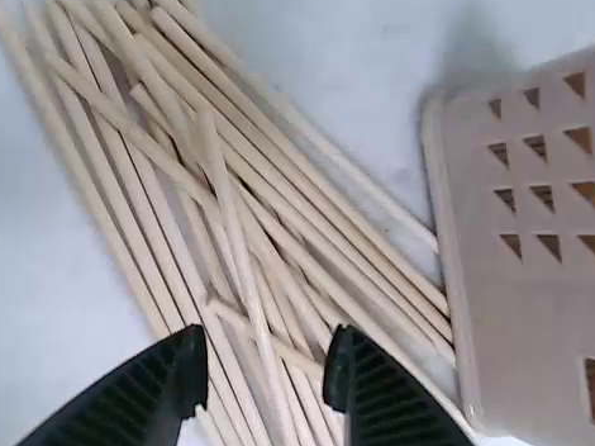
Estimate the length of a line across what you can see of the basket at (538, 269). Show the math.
Physical span ≈ 13.0 cm
Opposite edges: (526, 72), (526, 442)
Span in the image = 442 − 72 = 370 px
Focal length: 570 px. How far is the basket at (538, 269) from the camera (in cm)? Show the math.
Depth = focal length × physical span / span in the image = 570 × 13.0 / 370 = 20.0 cm
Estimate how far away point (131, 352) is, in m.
0.206
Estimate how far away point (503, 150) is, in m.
0.192
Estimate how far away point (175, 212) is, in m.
0.208
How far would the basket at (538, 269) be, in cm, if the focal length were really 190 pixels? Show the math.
Depth = focal length × physical span / span in the image = 190 × 13.0 / 370 = 6.7 cm
